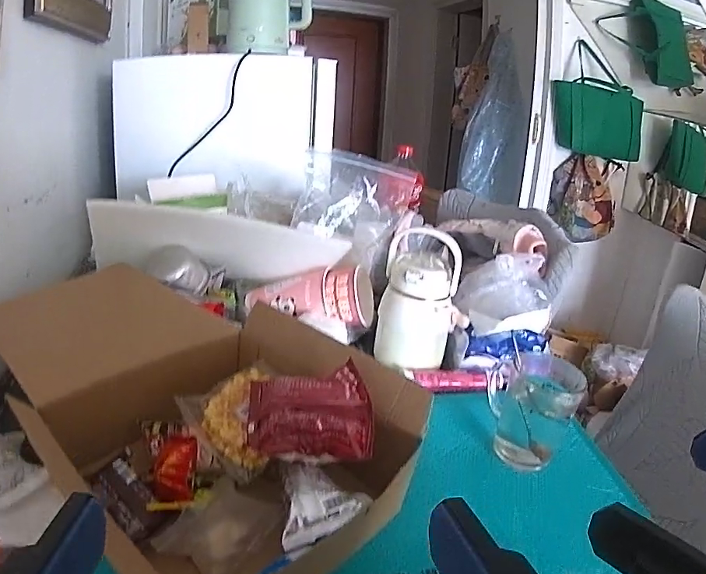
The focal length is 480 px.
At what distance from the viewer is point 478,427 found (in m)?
0.541

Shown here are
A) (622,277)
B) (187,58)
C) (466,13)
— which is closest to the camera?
(187,58)

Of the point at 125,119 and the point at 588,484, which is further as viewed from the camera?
the point at 125,119

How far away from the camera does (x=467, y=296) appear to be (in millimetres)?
716

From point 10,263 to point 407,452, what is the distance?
623 mm

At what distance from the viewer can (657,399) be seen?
627mm

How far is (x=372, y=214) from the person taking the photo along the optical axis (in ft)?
2.519

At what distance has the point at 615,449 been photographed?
65.8 cm

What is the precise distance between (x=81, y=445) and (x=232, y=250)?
1.175 ft

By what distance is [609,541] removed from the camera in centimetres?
11.7

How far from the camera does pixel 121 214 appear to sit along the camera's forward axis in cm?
53.6

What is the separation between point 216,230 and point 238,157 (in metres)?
0.507

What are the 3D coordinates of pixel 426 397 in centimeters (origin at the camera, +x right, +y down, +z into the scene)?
(6.2, 8.9, 38.5)

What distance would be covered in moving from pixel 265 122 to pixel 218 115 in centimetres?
10.6

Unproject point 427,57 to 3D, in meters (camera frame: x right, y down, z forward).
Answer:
(0.592, -1.656, 3.147)

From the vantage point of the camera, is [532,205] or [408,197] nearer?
[408,197]

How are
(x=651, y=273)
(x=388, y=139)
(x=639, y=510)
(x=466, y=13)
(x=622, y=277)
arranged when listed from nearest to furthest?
(x=639, y=510) < (x=651, y=273) < (x=622, y=277) < (x=466, y=13) < (x=388, y=139)

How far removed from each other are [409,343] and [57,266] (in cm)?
68.0

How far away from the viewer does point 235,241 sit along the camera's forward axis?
24.87 inches

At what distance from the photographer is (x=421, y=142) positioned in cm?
335.8

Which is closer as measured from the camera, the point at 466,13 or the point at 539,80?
the point at 539,80

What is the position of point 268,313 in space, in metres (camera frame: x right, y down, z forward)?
(-0.085, 0.027, 0.482)

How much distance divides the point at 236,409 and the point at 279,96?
0.836 m
